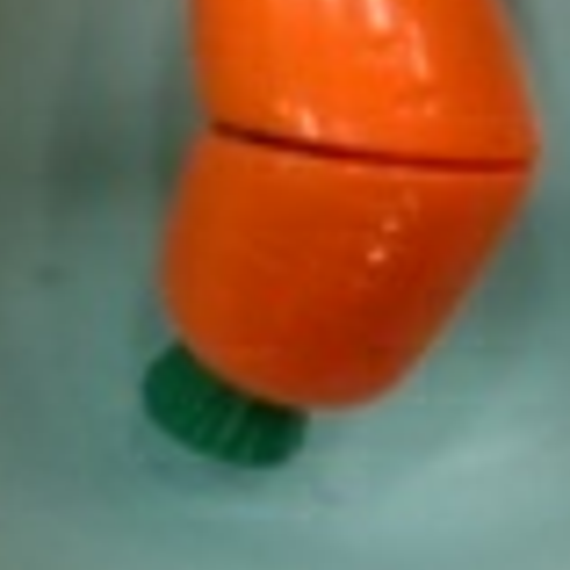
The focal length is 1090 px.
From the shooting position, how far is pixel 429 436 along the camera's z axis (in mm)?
149

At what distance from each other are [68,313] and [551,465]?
67 mm

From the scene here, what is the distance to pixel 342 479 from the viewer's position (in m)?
0.15

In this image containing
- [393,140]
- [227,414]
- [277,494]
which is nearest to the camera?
[393,140]

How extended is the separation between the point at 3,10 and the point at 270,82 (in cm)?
3.9

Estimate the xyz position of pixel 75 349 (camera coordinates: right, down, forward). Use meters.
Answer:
(-0.027, 0.008, 0.142)

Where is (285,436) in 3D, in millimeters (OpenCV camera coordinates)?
(0, 18, 129)

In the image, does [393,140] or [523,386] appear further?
[523,386]

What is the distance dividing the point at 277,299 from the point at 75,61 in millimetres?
44

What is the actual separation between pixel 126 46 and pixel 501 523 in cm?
7.7

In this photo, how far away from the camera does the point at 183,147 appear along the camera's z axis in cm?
13.8

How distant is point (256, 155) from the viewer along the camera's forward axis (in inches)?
4.27

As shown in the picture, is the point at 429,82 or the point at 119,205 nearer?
the point at 429,82

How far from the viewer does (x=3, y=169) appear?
13.4 cm

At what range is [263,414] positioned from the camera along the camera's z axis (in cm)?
12.6

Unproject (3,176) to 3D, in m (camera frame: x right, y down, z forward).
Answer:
(-0.034, -0.013, 0.134)

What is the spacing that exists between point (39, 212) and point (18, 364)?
0.063ft

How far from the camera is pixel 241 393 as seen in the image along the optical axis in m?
0.12

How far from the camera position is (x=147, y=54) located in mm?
134

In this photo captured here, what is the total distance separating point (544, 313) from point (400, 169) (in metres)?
0.05

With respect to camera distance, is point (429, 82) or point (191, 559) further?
point (191, 559)

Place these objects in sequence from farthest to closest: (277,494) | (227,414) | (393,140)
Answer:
(277,494) → (227,414) → (393,140)

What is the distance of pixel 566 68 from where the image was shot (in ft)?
0.45
